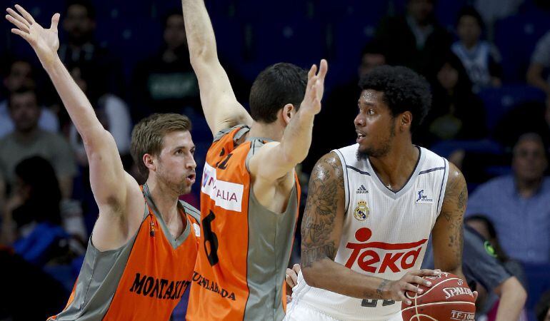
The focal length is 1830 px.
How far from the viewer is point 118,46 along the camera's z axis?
67.6 ft

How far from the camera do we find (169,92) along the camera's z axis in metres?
18.5

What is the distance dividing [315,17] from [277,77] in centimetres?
1201

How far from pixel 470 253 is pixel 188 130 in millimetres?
2679

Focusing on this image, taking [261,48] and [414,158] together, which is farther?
[261,48]

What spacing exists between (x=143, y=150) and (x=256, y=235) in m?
1.03

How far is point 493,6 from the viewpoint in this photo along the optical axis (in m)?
22.0

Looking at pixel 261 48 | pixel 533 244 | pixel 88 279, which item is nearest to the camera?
pixel 88 279

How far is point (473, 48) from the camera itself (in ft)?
65.7

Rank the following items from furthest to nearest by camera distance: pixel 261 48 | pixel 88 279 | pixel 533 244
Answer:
pixel 261 48 → pixel 533 244 → pixel 88 279

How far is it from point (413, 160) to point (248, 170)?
119 centimetres

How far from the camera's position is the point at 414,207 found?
9578 millimetres

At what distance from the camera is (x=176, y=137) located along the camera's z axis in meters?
9.71

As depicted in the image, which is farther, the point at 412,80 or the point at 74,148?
the point at 74,148

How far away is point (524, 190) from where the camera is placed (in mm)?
16703

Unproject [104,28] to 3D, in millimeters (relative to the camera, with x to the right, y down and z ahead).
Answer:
(-1923, -1496, 20656)

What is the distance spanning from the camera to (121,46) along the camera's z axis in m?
20.6

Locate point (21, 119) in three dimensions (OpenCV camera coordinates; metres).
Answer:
(-2.46, -0.40, 17.80)

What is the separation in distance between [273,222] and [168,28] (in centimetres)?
985

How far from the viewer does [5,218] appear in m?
16.6

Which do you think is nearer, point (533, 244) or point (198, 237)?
point (198, 237)

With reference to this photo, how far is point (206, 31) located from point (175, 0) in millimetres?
10710

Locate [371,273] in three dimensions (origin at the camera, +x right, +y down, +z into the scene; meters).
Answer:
(0.51, 0.60, 9.67)
